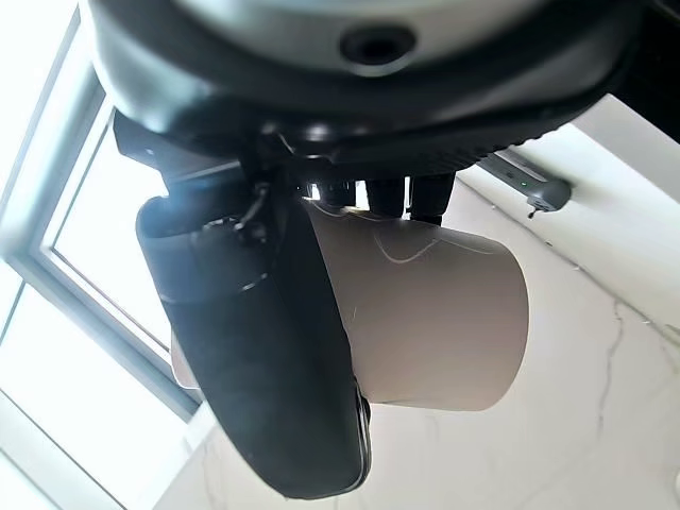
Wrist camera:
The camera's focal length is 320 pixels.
depth of pixel (306,152) - 6.0 centimetres
pixel (273,472) observed depth - 7.5 centimetres
greater camera distance (pixel (301,221), pixel (471,291)) - Pixel (471,291)
estimated depth of pixel (366,173) - 7.1 centimetres
point-to-point distance pixel (366,173)–pixel (434,243) - 4.5 centimetres
closest to lens, pixel (240,149) or pixel (434,243) - Pixel (240,149)
